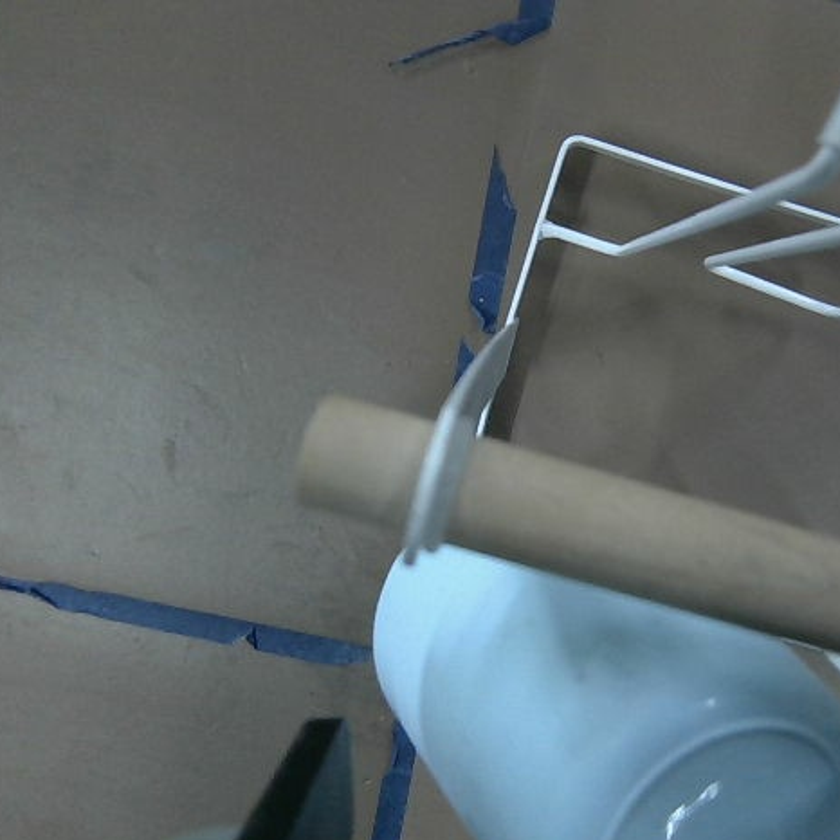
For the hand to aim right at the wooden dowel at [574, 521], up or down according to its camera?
Up.
